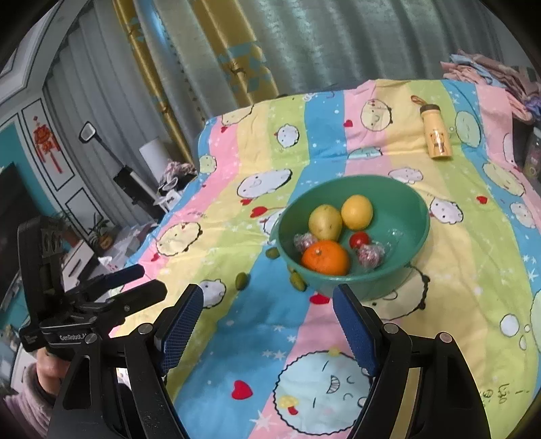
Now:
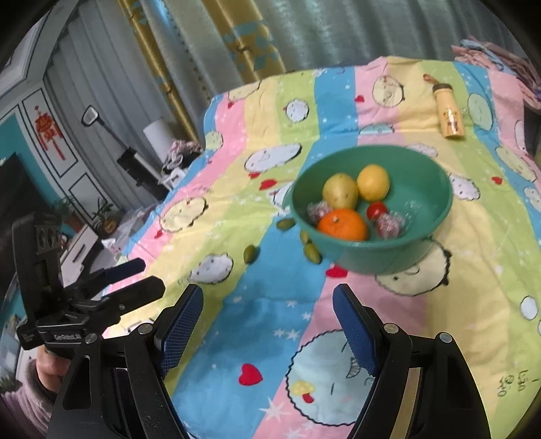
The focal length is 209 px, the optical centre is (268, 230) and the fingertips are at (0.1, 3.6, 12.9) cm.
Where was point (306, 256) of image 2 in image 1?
[292, 284]
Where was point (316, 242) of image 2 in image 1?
[301, 273]
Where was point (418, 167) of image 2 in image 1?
[399, 196]
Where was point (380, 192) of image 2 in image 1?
[363, 222]
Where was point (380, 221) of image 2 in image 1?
[361, 251]
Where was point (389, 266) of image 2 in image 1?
[367, 293]
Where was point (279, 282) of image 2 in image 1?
[267, 307]
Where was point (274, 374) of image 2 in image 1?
[262, 389]
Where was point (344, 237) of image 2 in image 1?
[325, 269]
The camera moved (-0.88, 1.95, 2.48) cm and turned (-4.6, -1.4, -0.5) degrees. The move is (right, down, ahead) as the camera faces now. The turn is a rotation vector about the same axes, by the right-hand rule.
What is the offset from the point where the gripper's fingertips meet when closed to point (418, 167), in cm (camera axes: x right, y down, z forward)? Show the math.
Same point in image 1: (399, 196)
Lens distortion: too large to triangulate
Depth ≈ 22.9 cm
Right of the camera ≈ 21.1 cm
Down from the camera ≈ -8.9 cm
Offset = (right, down, depth) − fingertips = (21.1, -8.9, 22.9) − (0.1, 3.6, 12.9) = (21.0, -12.5, 10.0) cm
Would closing now pinch that exact spot? no
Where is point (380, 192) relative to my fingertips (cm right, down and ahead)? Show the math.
Same point in image 1: (363, 222)
Lens distortion: too large to triangulate
Depth ≈ 27.1 cm
Right of the camera ≈ 16.3 cm
Down from the camera ≈ -5.6 cm
Offset = (right, down, depth) − fingertips = (16.3, -5.6, 27.1) − (0.1, 3.6, 12.9) = (16.2, -9.2, 14.2) cm
Would closing now pinch that exact spot? no
